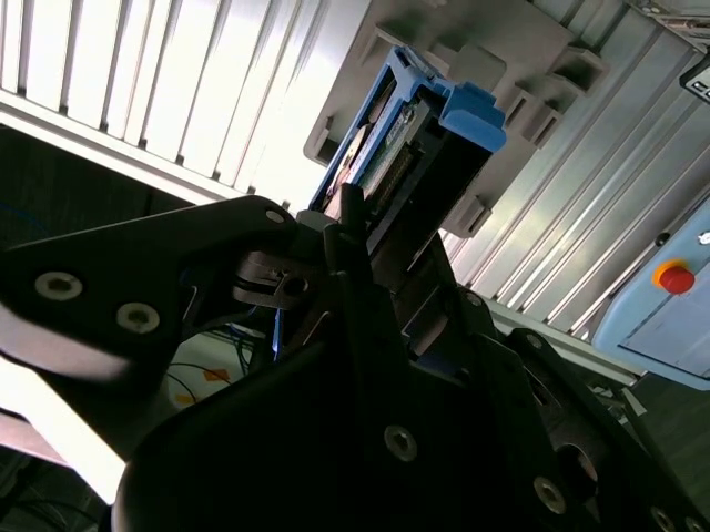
(1) When you look at this photo, can you tell me which of the two, the surface at <134, 422> or the disk at pixel <427, 133>, is positioned farther away from the camera that took it?
a. the disk at pixel <427, 133>
b. the surface at <134, 422>
Solution: a
(2) Checking: how far is the surface at <394, 442> from my camera right now?
a. 0.8 in
b. 1.2 in
c. 1.8 in
d. 2.6 in
Solution: d
(3) Which of the surface at <275, 190> or the surface at <378, 313> is the shorter distance from the camera?
a. the surface at <275, 190>
b. the surface at <378, 313>
Solution: b
(4) what depth is the surface at <414, 266> at
a. 5.7 in
b. 3.3 in
c. 9.6 in
d. 16.2 in
Solution: a
(5) how far away is the surface at <83, 142> from the camera in this shot
a. 17.9 in
b. 10.3 in
Solution: a
(6) 1 in: is the surface at <46, 272> farther than that from the camera?
a. Yes
b. No
Solution: a
(7) What's the distance between the surface at <46, 272> and the disk at pixel <427, 133>?
a. 4.0 in
b. 7.3 in
Solution: a
